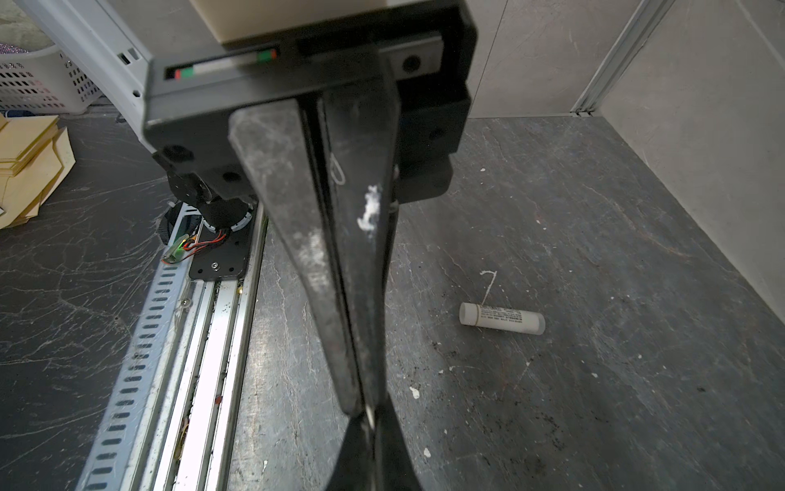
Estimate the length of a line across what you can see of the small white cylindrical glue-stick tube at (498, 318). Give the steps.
Actual size ≈ 10.4 cm
Opposite edges: (459, 313), (545, 324)
Apparent size = √((545 - 459)² + (324 - 313)²) = 87 px
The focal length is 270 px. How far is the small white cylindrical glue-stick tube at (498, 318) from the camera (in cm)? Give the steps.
Depth = focal length × actual size / apparent size = 270 × 10.4 / 87 = 32.3 cm
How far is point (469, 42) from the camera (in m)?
0.086
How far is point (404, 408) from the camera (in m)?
0.300
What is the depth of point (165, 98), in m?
0.081
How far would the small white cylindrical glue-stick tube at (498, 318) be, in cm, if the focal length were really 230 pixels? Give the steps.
Depth = focal length × actual size / apparent size = 230 × 10.4 / 87 = 27.5 cm
